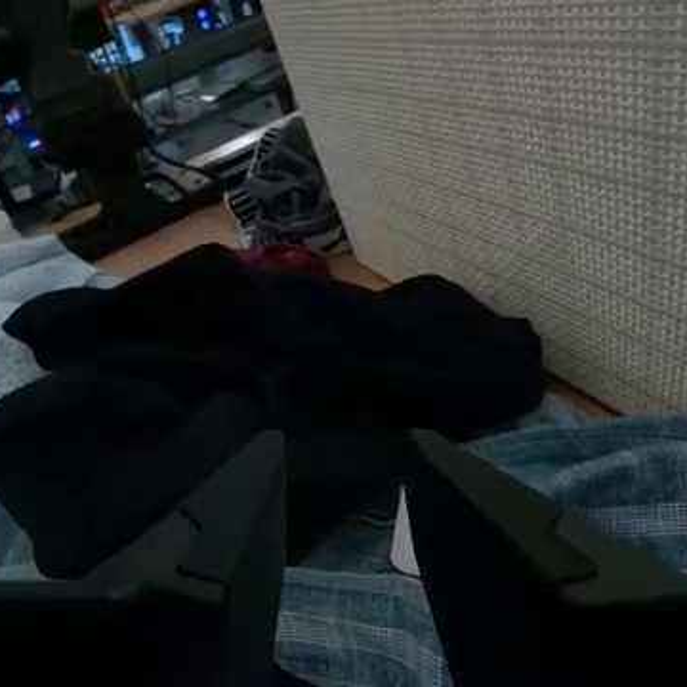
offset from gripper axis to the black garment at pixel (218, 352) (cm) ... left: 3.4, then down: 2.1
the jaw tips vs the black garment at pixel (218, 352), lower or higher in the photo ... lower
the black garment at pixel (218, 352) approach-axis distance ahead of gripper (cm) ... 10.4
